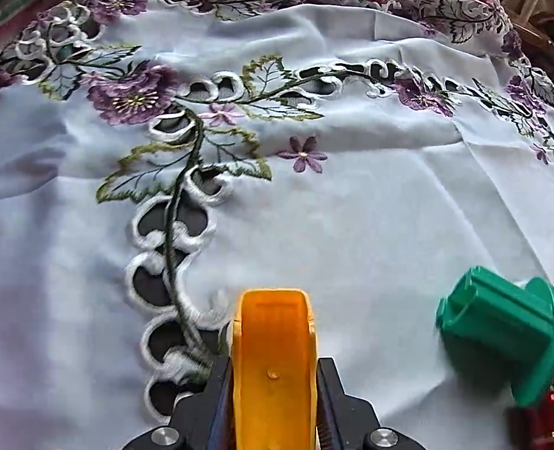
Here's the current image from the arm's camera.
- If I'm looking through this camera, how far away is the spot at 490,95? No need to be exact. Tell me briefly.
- It's about 34 centimeters away.
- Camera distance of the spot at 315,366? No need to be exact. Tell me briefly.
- About 10 centimeters.
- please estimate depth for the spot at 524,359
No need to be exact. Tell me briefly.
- Somewhere near 14 centimeters.
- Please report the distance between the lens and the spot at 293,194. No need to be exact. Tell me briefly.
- The spot at 293,194 sits about 19 centimeters away.
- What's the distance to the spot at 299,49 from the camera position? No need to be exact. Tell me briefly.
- 29 centimeters or so.
